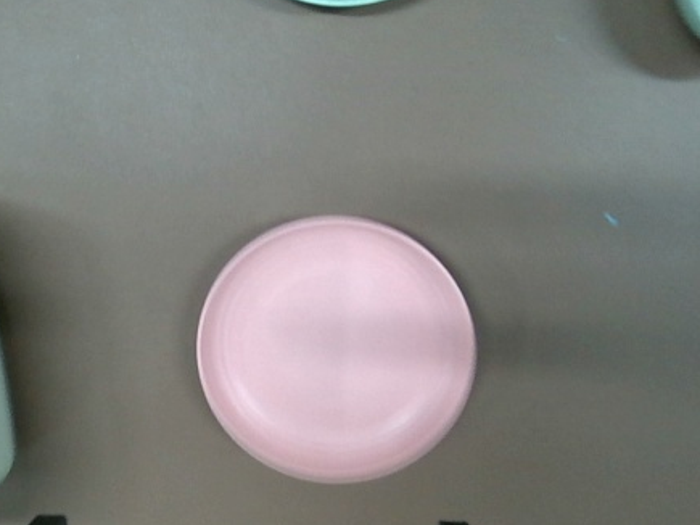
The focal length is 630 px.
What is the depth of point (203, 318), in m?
0.451
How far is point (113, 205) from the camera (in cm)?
44.8
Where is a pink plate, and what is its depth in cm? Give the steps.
Pixel: (337, 329)
Endpoints: (197, 340), (474, 359)
Size in pixels = sqrt((474 - 197)^2 + (359 - 340)^2) = 278 px
Actual size: about 20.2 cm
Distance from the camera = focal length * actual size / size in pixels = 630 * 20.2 / 278 = 45.8 cm
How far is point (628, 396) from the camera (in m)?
0.468
